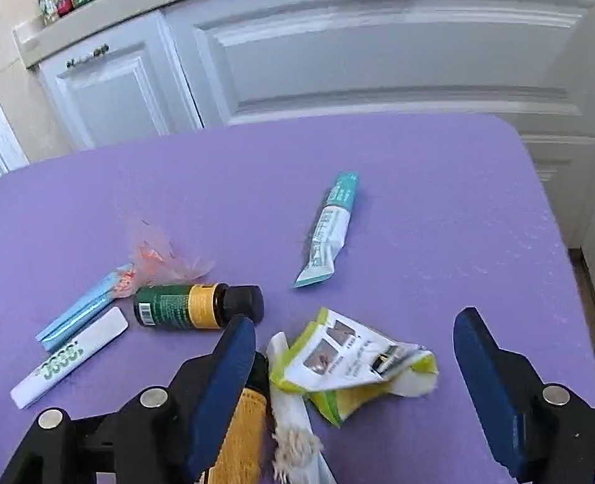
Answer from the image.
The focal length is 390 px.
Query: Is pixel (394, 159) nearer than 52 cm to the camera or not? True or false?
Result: True
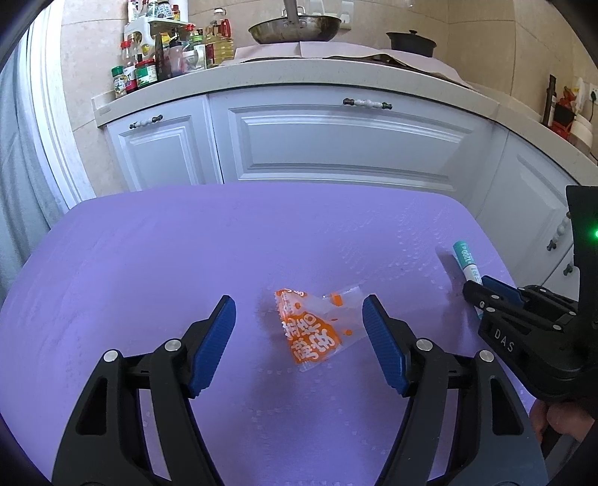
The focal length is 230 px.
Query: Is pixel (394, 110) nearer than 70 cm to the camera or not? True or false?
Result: True
